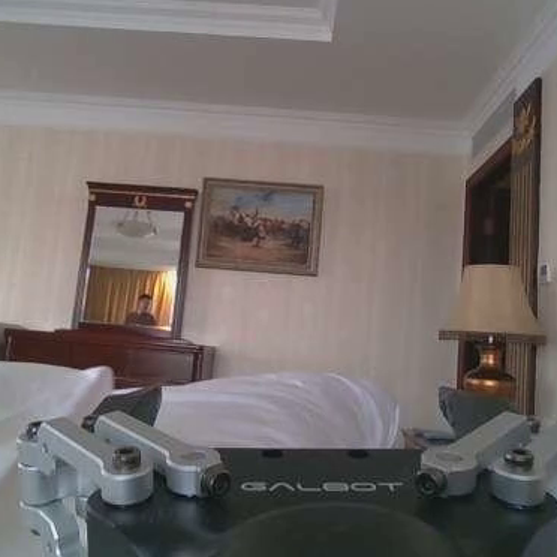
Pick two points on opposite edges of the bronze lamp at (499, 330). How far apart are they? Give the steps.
True size ≈ 30.9 cm
Edges: (453, 313), (528, 342)
Size in pixels = sqrt((528 - 453)^2 + (342 - 313)^2) = 80 px
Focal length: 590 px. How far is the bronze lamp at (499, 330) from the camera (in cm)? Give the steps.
Distance from the camera = focal length * true size / size in pixels = 590 * 30.9 / 80 = 227.9 cm
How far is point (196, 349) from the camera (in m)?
3.216
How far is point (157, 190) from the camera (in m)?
3.736
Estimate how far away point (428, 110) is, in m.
3.630
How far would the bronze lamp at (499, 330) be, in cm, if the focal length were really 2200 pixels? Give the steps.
Distance from the camera = focal length * true size / size in pixels = 2200 * 30.9 / 80 = 849.8 cm
